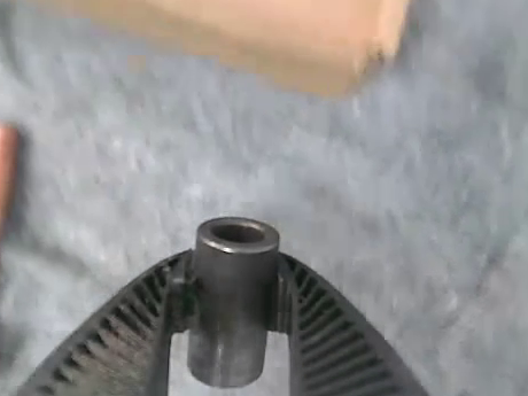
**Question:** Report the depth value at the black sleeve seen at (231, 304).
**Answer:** 11.4 centimeters

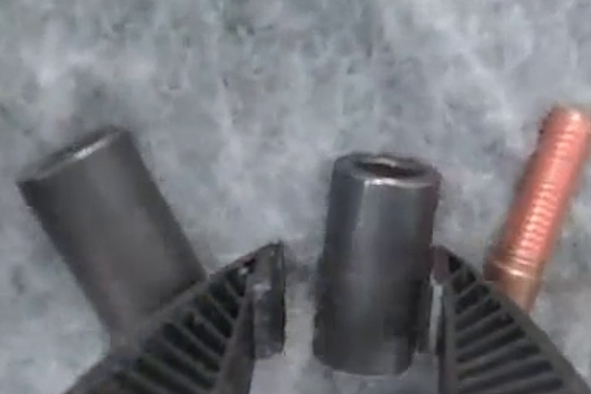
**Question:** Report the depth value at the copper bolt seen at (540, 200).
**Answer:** 12.8 centimeters

